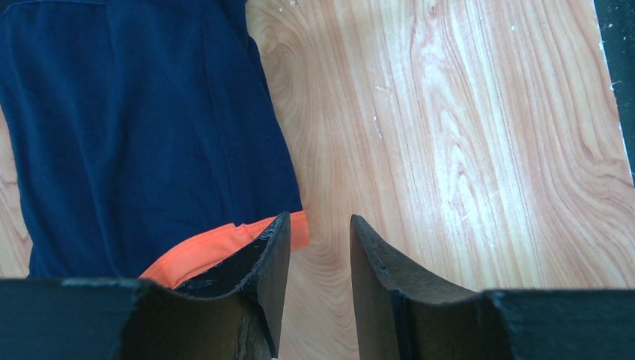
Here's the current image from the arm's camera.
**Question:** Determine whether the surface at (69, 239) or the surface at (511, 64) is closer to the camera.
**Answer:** The surface at (511, 64).

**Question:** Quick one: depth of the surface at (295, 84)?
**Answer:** Roughly 18.7 cm.

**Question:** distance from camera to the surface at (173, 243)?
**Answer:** Roughly 19.6 cm.

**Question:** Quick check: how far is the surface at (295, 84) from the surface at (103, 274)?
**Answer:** Roughly 16.6 cm.

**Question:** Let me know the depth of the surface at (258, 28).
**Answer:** Roughly 18.7 cm.

